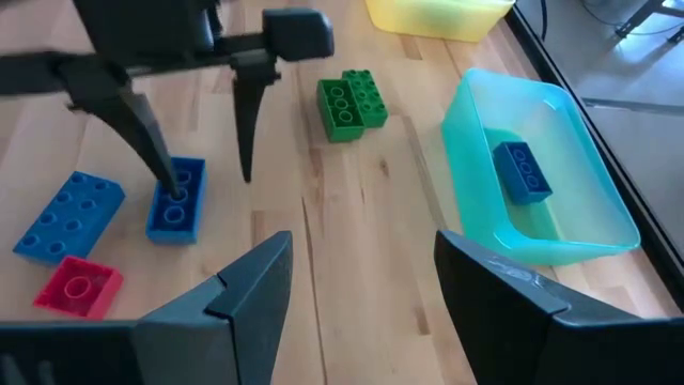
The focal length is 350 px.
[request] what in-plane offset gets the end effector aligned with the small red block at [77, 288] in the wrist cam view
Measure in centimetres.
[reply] Left by 17.2 cm / down by 7.4 cm.
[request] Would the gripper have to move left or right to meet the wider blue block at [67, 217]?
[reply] Left.
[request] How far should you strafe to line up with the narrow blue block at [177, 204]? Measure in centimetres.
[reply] Left by 12.8 cm.
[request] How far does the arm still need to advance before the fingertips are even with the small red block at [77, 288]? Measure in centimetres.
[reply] 8.0 cm.
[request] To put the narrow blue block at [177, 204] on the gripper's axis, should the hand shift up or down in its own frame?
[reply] Down.
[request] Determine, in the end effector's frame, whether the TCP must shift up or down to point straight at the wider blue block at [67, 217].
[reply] Down.
